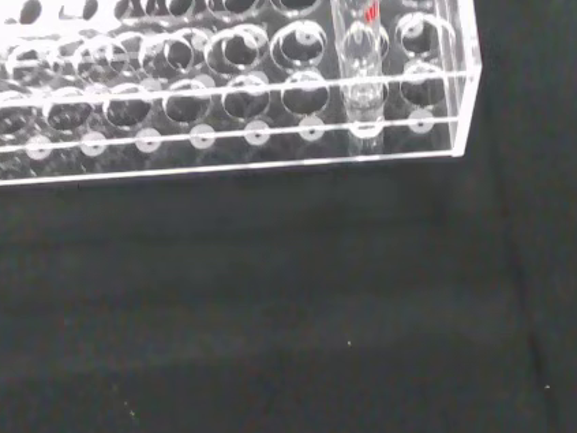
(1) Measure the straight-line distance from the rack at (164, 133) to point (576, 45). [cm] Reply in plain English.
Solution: Roughly 19.5 cm in a straight line.
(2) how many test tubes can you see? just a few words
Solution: just one
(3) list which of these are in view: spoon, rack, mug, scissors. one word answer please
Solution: rack
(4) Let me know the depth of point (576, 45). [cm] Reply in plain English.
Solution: Around 38.1 cm.
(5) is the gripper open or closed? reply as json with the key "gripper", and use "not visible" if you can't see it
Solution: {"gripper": "not visible"}
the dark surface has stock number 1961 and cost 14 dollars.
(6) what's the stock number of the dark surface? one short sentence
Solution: the dark surface's stock number is 1961.
